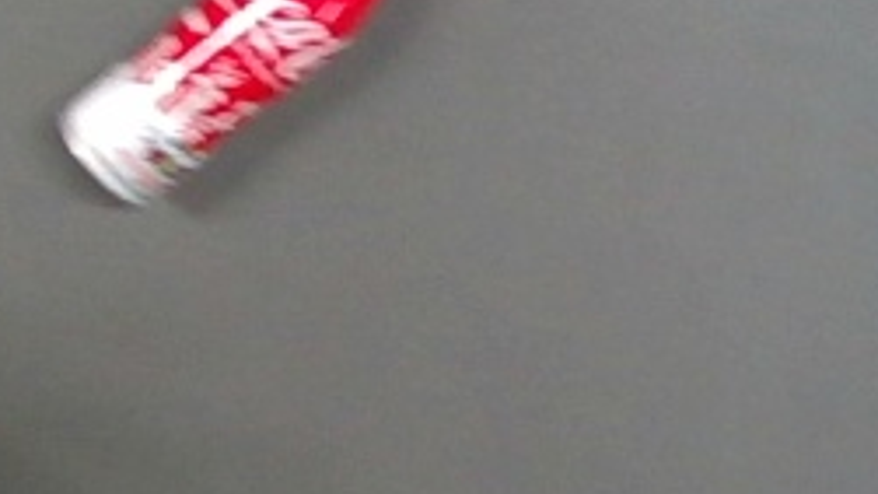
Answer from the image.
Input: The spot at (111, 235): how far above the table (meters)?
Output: 0.000 meters
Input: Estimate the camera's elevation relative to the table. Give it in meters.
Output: 0.592 meters
